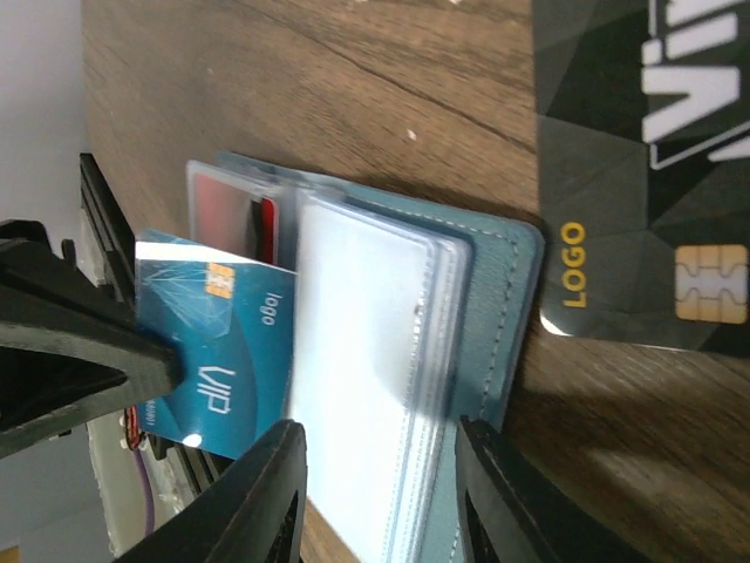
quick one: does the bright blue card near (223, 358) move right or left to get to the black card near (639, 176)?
Right
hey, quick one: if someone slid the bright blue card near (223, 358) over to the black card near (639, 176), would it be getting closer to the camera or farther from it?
Closer
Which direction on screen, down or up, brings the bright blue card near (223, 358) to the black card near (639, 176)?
Up
